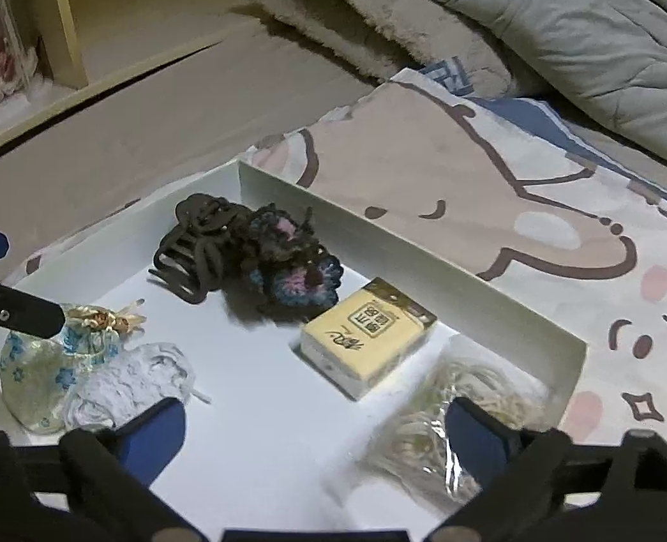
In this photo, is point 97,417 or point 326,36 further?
point 326,36

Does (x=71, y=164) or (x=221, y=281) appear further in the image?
(x=71, y=164)

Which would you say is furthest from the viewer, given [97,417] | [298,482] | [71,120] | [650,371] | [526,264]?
[71,120]

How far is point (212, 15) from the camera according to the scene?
821 millimetres

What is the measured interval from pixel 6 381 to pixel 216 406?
0.477 feet

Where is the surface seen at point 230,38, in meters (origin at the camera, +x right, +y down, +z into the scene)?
(-0.176, -0.404, 0.744)

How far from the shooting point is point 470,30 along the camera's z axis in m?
0.610

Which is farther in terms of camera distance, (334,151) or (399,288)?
(334,151)

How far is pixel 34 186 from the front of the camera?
1.538 ft

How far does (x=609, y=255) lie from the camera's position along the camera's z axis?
384 mm

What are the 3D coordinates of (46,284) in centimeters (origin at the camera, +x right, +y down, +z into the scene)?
(-20.3, 0.8, 29.5)

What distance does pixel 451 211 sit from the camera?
438 millimetres

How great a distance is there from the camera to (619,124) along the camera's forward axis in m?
0.561

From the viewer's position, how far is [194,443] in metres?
0.261

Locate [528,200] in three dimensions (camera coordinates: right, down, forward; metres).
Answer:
(0.195, -0.072, 0.446)

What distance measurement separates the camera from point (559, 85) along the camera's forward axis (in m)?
0.593

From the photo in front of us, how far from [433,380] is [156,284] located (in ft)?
0.723

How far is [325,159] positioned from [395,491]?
12.78 inches

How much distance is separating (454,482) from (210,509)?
0.428ft

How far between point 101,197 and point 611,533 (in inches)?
19.89

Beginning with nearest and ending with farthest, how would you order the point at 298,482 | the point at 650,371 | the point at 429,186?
the point at 298,482 < the point at 650,371 < the point at 429,186

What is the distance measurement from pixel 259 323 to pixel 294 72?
47.8 centimetres

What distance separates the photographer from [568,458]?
0.079 m
